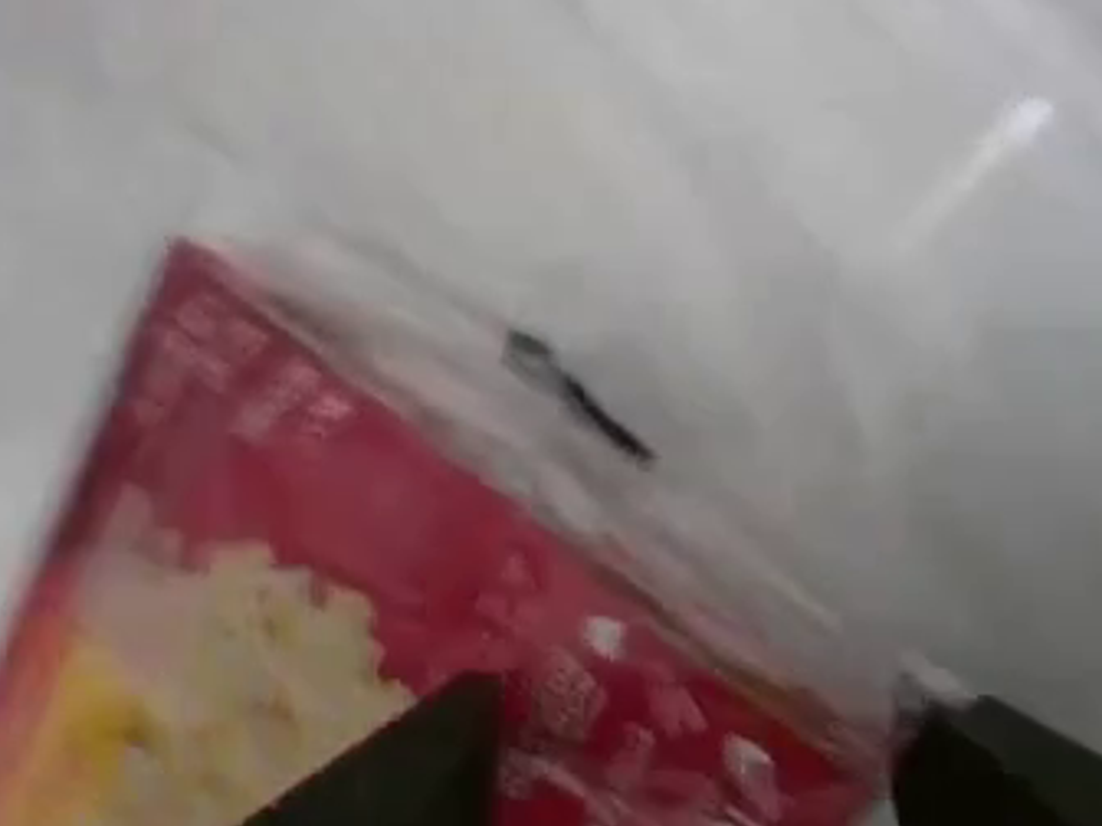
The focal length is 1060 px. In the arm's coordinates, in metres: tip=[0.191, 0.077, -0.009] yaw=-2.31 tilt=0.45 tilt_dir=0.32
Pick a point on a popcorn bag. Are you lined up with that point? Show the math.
Popcorn bag: pixel (296, 571)
Going straight down, the gripper lands at: (691, 708)
Error right in the picture ~ -0.042 m
Error up in the picture ~ 0.013 m
Picture right, in the arm's axes = (cos(yaw), sin(yaw)) = (cos(-2.31), sin(-2.31)) = (-0.674, -0.739)
Picture up, in the arm's axes = (-sin(yaw), cos(yaw)) = (0.739, -0.674)
Move = error right * picture right + error up * picture up = -0.042 * (-0.674, -0.739) + 0.013 * (0.739, -0.674) = (0.038, 0.022) m
New position = tip + move = (0.191, 0.077) + (0.038, 0.022) = (0.229, 0.099) m
Distance to move = sqrt(0.038**2 + 0.022**2) = 0.044 m
Lined up (within 0.02 m)? 0.044 >= 0.02, so no
